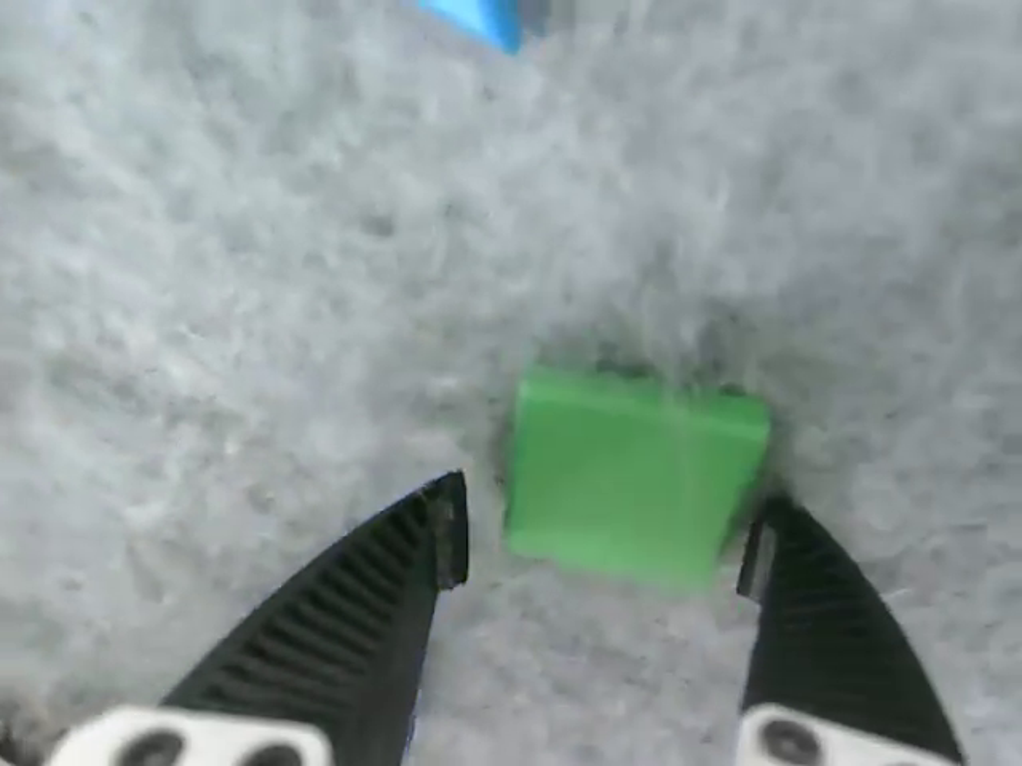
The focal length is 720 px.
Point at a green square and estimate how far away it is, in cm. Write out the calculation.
Pixel: (633, 471)
Endpoints: (512, 460), (742, 497)
Apparent size = √((742 − 512)² + (497 − 460)²) = 233 px
Actual size ≈ 3.6 cm
Depth = focal length × actual size ÷ apparent size = 720 × 3.6 ÷ 233 = 11.1 cm
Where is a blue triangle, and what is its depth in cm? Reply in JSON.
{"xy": [502, 23], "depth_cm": 8.0}
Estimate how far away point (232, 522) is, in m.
0.145
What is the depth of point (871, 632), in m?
0.090
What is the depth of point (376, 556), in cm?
10.3
